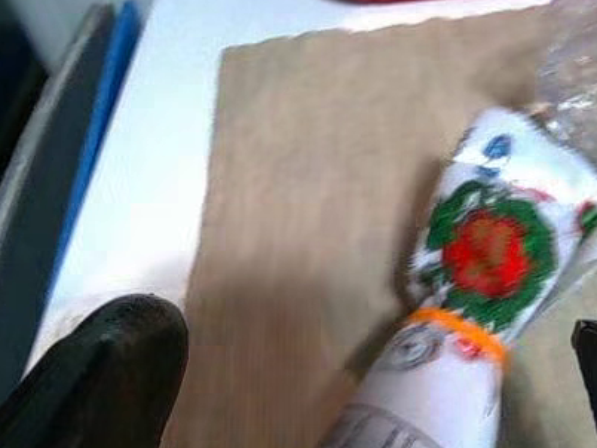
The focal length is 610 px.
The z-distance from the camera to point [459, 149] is 0.156 meters.
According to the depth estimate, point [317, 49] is 0.258 meters from the camera.
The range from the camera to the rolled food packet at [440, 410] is 0.112 meters.
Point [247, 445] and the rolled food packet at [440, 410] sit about 0.049 meters from each other.
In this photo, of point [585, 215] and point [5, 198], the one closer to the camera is point [585, 215].
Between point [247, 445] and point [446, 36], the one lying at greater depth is point [446, 36].
